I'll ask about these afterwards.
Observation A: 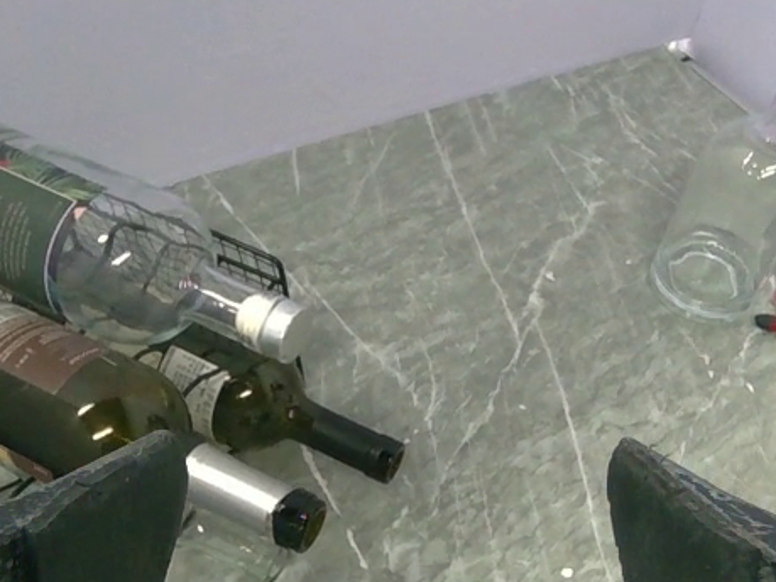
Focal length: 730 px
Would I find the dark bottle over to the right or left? Left.
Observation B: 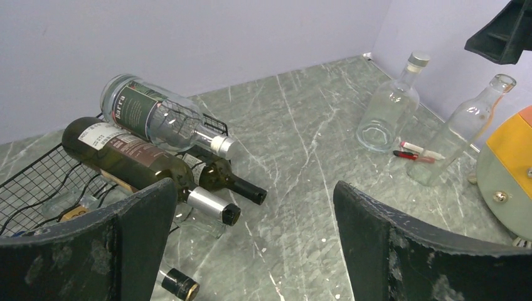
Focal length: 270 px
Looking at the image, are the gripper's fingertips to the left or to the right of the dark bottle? Right.
